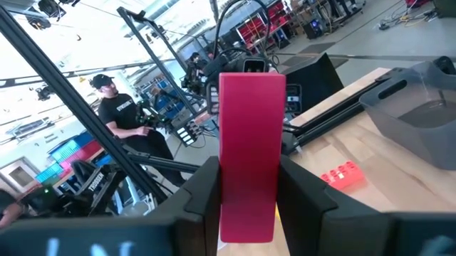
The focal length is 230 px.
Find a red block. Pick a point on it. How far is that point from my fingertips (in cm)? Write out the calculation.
Where the fingertips would meet: at (249, 165), depth ~ 10.9 cm
Red block: at (252, 91), depth ~ 8.3 cm
Ahead = object depth - fingertip depth = 8.3 - 10.9 = -2.6 cm
Right of the fingertips ~ -0.1 cm
Down from the fingertips ~ -3.1 cm
Straight-line distance = sqrt(ahead**2 + right**2 + down**2) = sqrt((-2.6)**2 + (-0.1)**2 + (-3.1)**2) = 4.0 cm
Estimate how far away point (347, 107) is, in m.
0.61
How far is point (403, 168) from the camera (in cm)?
36.6
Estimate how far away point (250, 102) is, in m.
0.08
